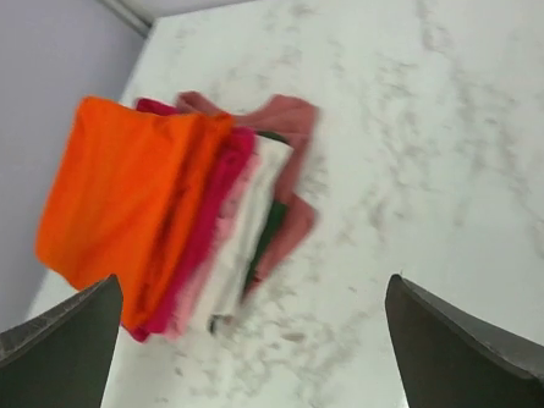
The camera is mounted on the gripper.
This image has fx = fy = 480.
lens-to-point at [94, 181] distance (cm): 51.4
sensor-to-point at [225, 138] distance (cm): 46.6
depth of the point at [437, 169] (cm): 42.1
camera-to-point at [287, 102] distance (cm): 54.4
